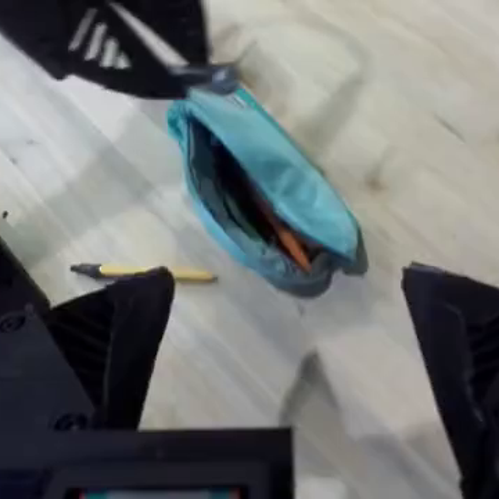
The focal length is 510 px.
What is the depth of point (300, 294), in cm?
44.4
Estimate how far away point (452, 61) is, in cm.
47.2
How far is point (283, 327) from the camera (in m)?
0.439
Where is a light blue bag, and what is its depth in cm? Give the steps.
Location: (228, 133)
Edges: (212, 236), (303, 157)
Size in pixels = √((303 − 212)² + (236 − 157)²) = 121 px
True size ≈ 9.7 cm
Distance from the camera = focal length × true size ÷ size in pixels = 510 × 9.7 ÷ 121 = 40.9 cm
